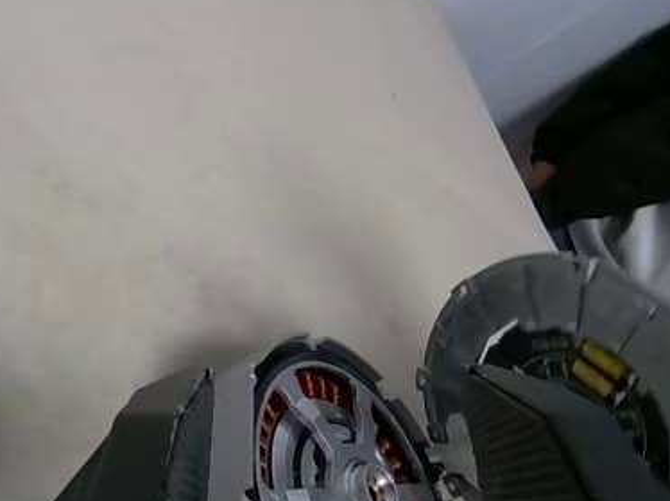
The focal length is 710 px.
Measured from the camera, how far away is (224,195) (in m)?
0.247

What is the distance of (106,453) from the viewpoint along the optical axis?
0.235 ft

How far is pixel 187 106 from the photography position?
259 millimetres

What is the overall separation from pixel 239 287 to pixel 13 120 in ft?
0.272

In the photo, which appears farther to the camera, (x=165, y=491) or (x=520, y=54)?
(x=520, y=54)

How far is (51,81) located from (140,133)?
3.3cm

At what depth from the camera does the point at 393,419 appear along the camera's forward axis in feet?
0.644

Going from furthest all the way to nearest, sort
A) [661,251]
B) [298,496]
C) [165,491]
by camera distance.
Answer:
[661,251] > [298,496] > [165,491]

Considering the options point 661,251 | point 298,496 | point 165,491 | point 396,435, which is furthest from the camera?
point 661,251

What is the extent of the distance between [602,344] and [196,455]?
0.129 meters

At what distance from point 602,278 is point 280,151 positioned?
15.8cm

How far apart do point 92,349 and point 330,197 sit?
0.555ft

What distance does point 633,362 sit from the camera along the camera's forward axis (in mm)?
178

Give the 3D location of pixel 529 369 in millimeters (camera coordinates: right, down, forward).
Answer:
(53, 33, 198)

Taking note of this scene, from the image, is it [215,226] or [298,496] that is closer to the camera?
[298,496]

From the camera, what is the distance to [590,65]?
37.73 inches

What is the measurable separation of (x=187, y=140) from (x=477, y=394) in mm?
170

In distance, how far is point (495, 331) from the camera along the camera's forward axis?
19.9 centimetres

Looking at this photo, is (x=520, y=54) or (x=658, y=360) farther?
(x=520, y=54)

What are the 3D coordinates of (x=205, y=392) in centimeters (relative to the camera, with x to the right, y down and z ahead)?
(-1.9, 2.1, 10.0)

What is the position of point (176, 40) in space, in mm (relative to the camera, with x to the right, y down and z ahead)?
(-63, -83, 281)

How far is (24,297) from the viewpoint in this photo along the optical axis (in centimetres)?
15.5

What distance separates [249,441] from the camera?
0.146m
